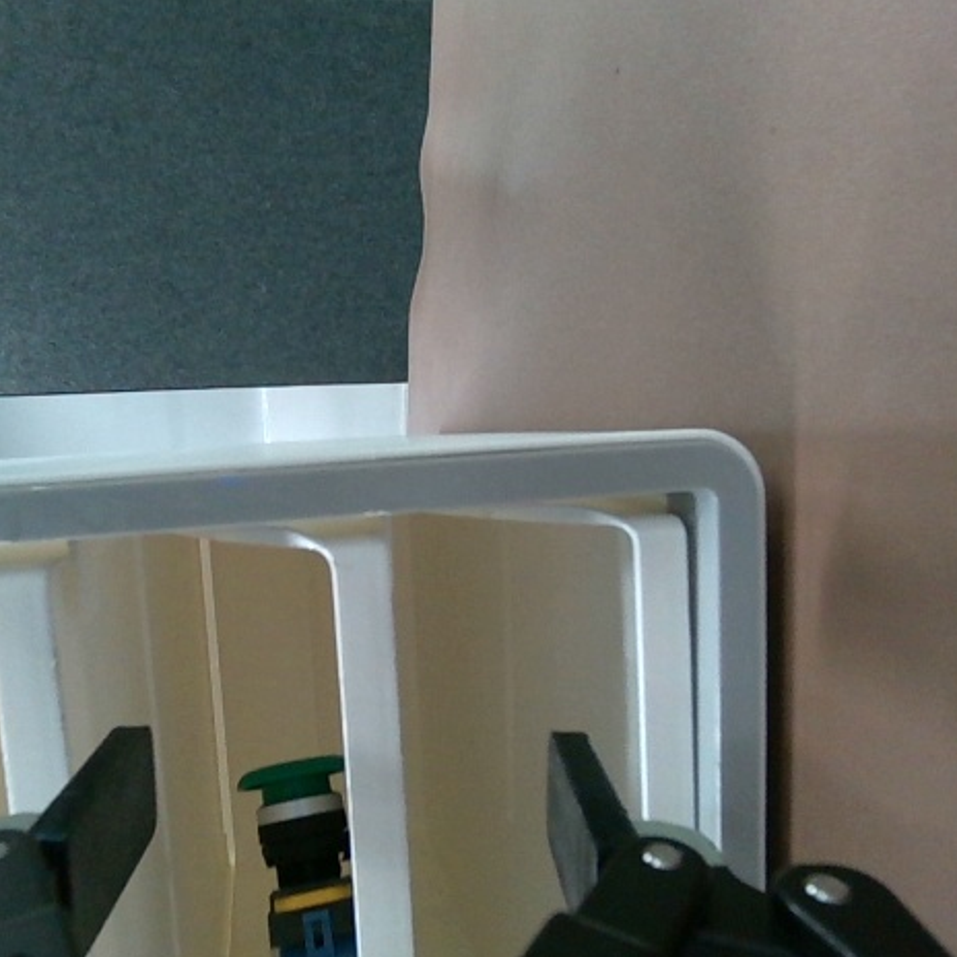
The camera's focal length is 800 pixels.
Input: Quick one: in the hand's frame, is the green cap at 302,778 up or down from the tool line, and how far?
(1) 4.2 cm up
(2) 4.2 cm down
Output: 2
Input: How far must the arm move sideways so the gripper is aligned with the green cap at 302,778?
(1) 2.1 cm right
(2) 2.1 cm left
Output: 2
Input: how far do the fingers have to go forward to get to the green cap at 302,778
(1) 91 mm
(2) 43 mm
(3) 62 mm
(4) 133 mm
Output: 1
